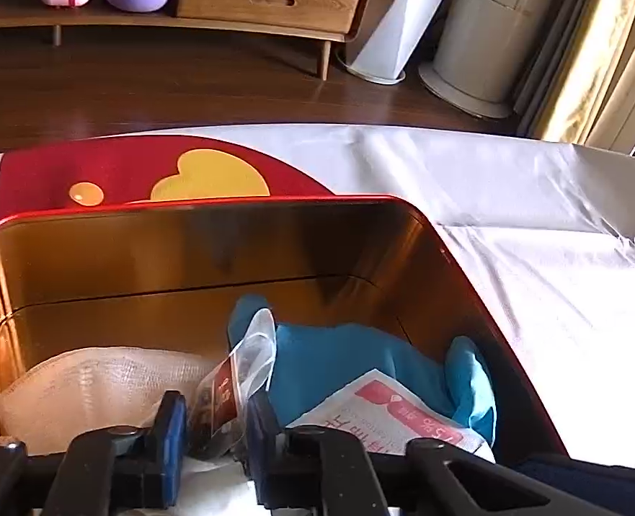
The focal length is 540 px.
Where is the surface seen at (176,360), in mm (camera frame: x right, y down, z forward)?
(-48, 35, 178)

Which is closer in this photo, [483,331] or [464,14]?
[483,331]

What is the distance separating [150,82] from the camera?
4.298 ft

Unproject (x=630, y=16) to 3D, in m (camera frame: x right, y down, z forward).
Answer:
(0.989, -0.721, 1.322)

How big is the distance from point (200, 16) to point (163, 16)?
0.311ft

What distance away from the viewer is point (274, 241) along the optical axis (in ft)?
0.75

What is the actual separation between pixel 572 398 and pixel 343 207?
173 mm

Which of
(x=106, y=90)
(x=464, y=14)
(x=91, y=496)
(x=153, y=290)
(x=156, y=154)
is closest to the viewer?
(x=91, y=496)

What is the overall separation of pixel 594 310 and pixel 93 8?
1.34 m

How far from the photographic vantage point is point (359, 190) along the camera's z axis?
1.127 ft

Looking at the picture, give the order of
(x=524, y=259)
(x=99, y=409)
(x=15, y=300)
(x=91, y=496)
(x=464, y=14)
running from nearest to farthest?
(x=91, y=496)
(x=99, y=409)
(x=15, y=300)
(x=524, y=259)
(x=464, y=14)

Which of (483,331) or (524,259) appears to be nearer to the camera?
(483,331)

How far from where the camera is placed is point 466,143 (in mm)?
442

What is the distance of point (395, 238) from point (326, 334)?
0.198ft

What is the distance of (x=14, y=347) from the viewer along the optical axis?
7.57 inches

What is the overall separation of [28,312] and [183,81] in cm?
127.5

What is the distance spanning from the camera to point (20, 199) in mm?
253

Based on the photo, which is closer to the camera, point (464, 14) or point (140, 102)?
point (140, 102)

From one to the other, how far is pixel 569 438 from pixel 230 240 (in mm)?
202

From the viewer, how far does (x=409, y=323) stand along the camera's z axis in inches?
9.63

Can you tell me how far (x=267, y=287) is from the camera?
0.817ft

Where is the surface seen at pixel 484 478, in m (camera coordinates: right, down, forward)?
(0.030, 0.037, 0.084)

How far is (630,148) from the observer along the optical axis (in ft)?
5.26
